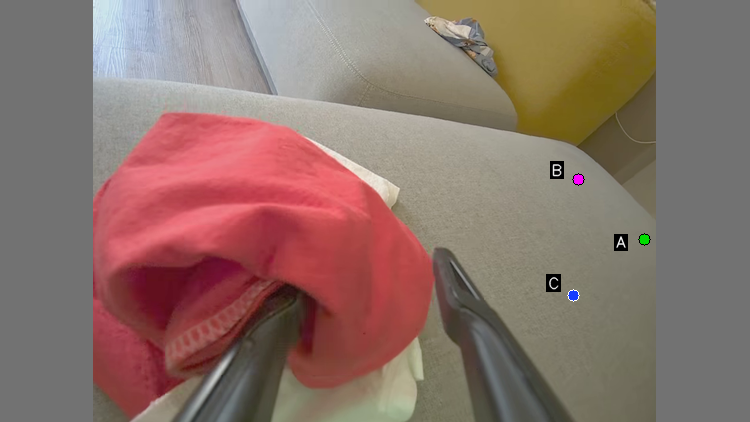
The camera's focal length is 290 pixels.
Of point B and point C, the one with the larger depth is point B.
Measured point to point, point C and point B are 0.31 m apart.
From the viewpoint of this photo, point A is 0.48 m away.
